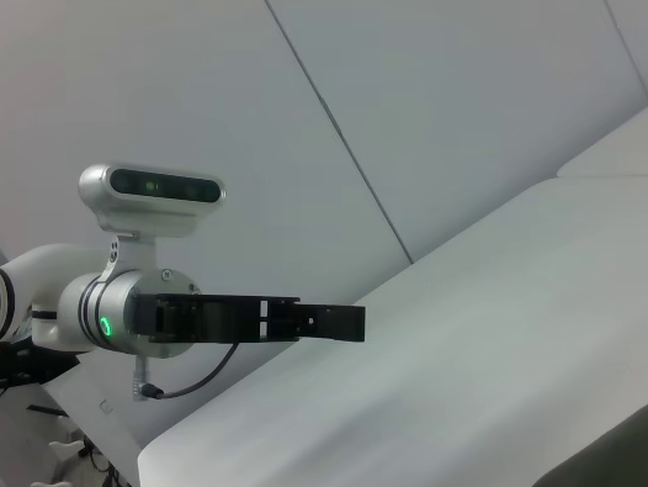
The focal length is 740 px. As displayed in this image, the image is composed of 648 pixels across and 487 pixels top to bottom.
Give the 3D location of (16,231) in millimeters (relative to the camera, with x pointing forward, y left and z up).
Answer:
(828, 341, 14)

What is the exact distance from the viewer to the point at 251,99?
0.88 metres

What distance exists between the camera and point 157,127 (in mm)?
855

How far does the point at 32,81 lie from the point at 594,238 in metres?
0.60

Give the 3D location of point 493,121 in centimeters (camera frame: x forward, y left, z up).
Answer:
(96.4, -21.6, 15.6)

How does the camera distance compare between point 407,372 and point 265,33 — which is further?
point 265,33

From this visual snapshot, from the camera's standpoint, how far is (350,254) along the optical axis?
92.9 centimetres

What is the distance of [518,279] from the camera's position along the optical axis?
28.27 inches

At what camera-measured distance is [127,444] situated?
88.1 cm

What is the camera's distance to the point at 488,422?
523 mm

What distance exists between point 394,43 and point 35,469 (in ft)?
8.65

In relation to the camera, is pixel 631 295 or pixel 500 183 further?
pixel 500 183

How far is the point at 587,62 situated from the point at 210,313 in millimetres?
745

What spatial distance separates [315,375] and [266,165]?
0.874ft

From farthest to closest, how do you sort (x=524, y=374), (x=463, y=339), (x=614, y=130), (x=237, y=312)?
1. (x=614, y=130)
2. (x=463, y=339)
3. (x=524, y=374)
4. (x=237, y=312)

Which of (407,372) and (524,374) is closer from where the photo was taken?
(524,374)

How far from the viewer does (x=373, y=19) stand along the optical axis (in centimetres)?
91.0

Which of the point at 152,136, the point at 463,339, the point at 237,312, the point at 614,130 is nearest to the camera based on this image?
the point at 237,312

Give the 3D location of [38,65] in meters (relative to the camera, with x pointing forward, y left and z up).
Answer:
(0.815, 0.311, 0.193)

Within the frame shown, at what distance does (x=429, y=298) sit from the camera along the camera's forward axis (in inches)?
31.32

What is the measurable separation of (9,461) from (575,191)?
103.29 inches

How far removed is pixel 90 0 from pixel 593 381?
2.123ft

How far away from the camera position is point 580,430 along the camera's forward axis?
0.46 meters
